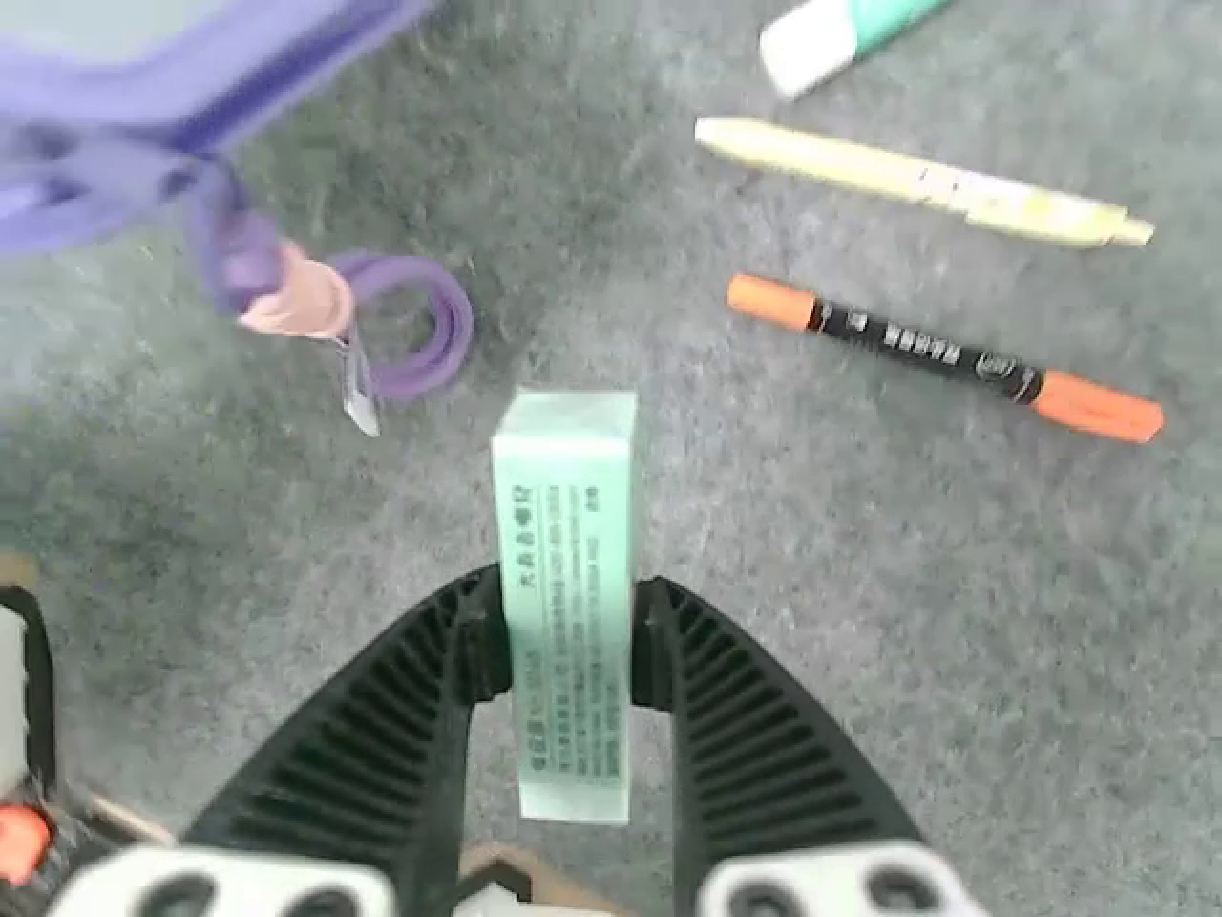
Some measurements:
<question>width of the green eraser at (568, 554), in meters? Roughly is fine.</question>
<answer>0.02 metres wide.</answer>
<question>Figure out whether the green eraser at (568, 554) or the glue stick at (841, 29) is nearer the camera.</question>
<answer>The green eraser is closer.</answer>
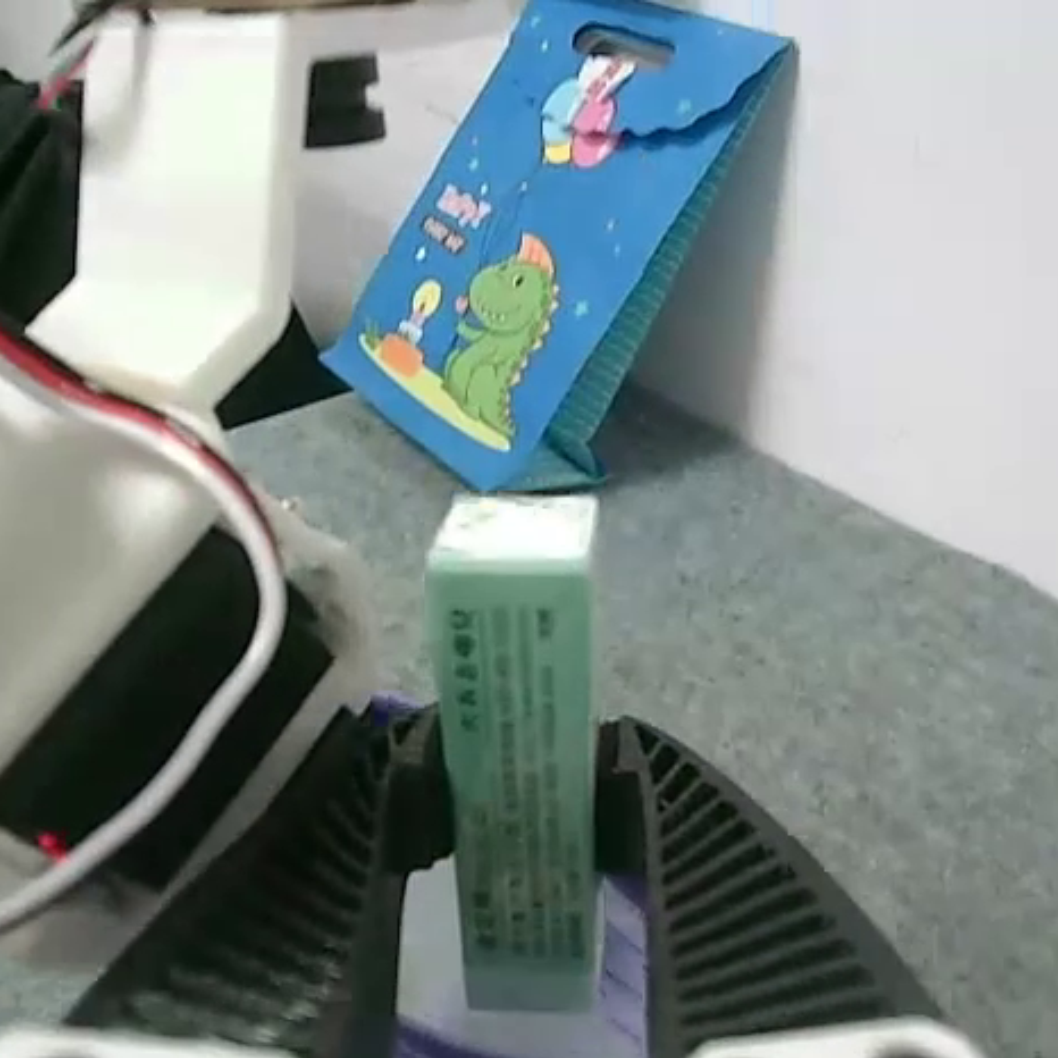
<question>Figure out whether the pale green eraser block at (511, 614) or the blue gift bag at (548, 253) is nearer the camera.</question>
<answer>The pale green eraser block is closer.</answer>
